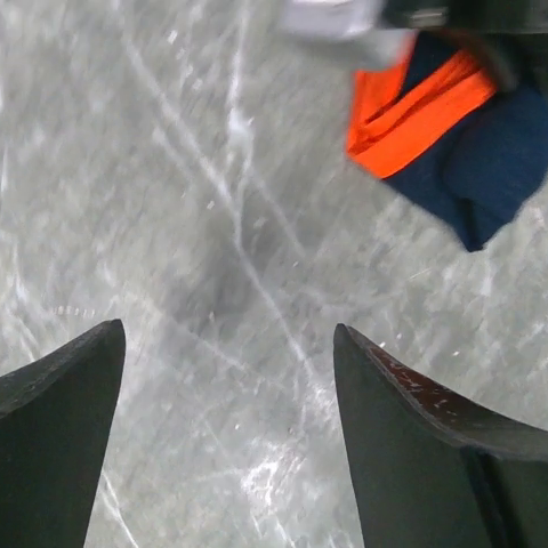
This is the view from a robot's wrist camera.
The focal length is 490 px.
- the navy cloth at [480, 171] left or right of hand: Right.
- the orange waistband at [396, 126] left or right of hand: Right.
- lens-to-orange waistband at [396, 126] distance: 0.258 m.
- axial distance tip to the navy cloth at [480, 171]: 0.116 m.
